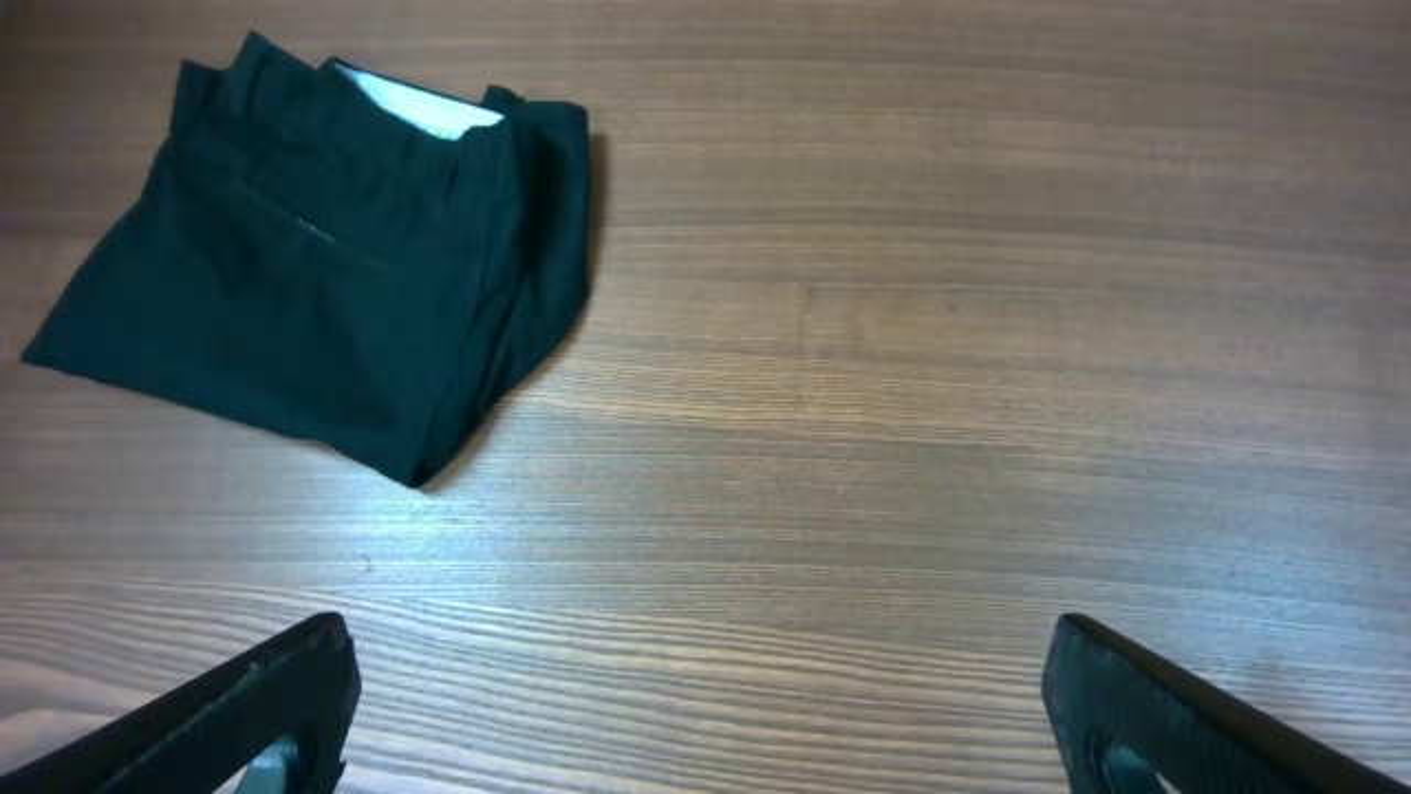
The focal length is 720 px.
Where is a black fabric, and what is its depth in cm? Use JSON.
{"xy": [331, 287], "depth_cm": 46.0}
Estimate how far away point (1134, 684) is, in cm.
7.6
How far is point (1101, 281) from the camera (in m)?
0.48
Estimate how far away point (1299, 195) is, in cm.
49.6
